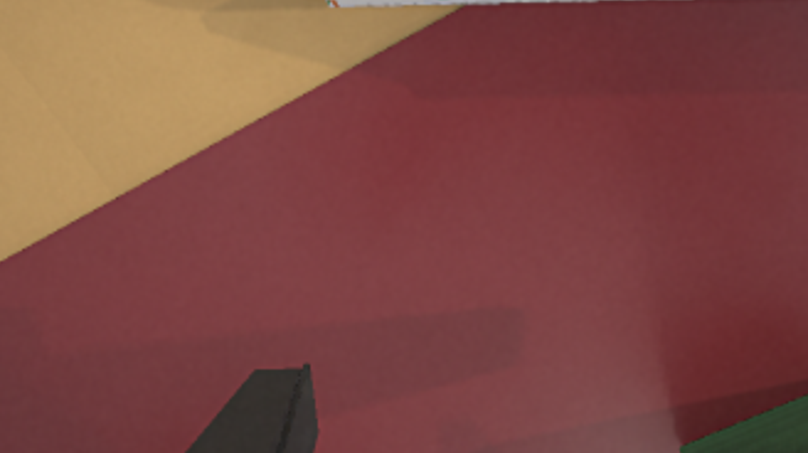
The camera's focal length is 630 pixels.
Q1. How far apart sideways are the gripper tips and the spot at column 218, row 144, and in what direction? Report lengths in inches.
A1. 2.5 in to the left.

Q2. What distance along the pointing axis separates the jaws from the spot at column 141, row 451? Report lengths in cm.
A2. 3.3 cm.

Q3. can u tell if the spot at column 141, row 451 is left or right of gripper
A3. The spot at column 141, row 451? left.

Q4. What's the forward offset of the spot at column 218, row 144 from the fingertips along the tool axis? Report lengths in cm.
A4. About 2.9 cm, forward only.

